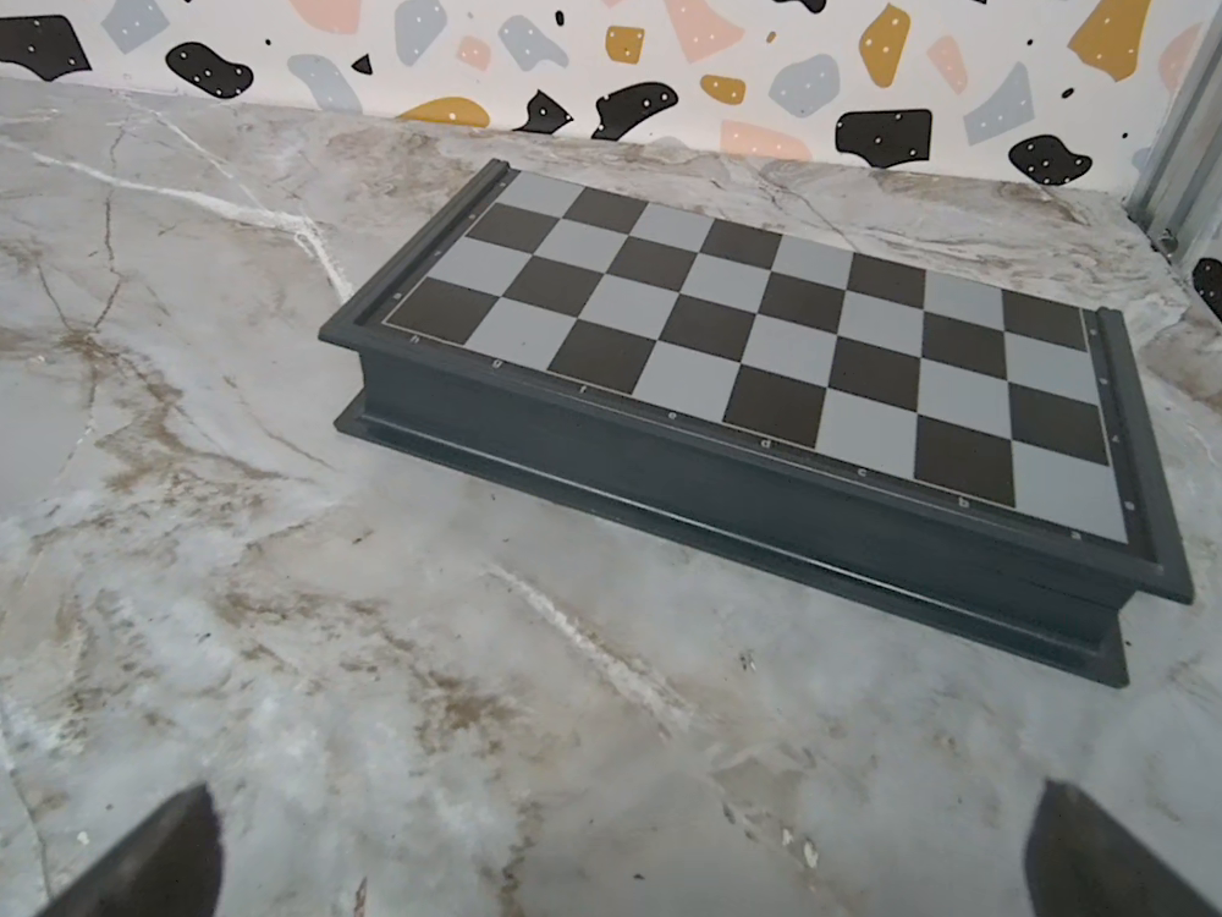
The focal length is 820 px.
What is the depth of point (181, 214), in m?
0.362
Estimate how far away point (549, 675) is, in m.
0.215
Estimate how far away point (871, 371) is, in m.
0.261
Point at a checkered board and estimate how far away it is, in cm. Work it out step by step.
Position in the image: (926, 377)
Edge pixels: (433, 255), (1115, 432)
Size in pixels = √((1115 - 433)² + (432 - 255)²) = 705 px
True size ≈ 22.6 cm
Distance from the camera = focal length · true size / size in pixels = 820 · 22.6 / 705 = 26.3 cm
